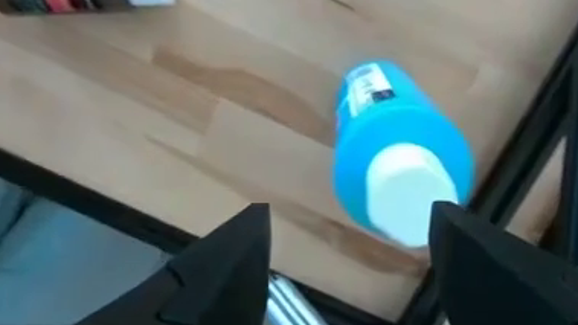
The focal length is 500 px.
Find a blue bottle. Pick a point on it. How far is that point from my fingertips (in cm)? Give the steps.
Where the fingertips would meet: pixel (362, 226), depth ≈ 10.9 cm
Blue bottle: pixel (403, 156), depth ≈ 16.0 cm
Ahead = object depth - fingertip depth = 16.0 - 10.9 = 5.1 cm
Right of the fingertips ≈ 1.8 cm
Down from the fingertips ≈ -1.4 cm
Distance = √(ahead² + right² + down²) = √(5.1² + 1.8² + (-1.4)²) = 5.6 cm
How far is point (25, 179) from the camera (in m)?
0.333
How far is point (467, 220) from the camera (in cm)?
9.6
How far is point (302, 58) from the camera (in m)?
0.302
